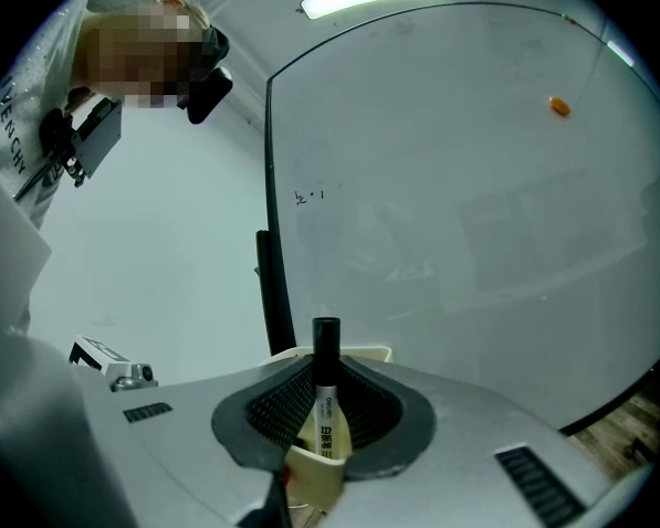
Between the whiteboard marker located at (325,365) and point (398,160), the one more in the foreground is the whiteboard marker located at (325,365).
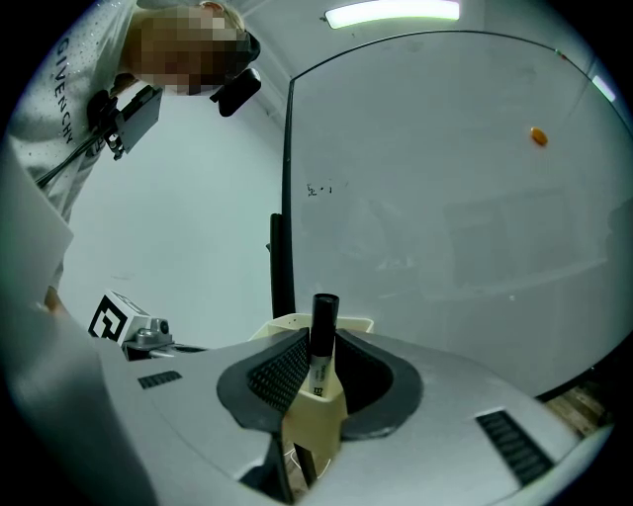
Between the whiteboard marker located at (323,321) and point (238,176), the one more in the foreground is the whiteboard marker located at (323,321).
